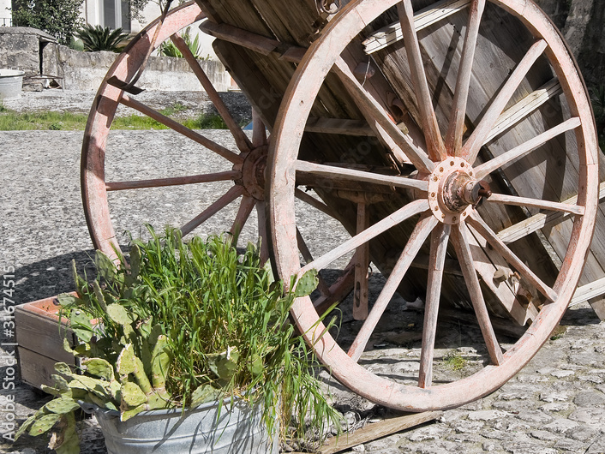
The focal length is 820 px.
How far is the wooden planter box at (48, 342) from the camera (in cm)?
308.0
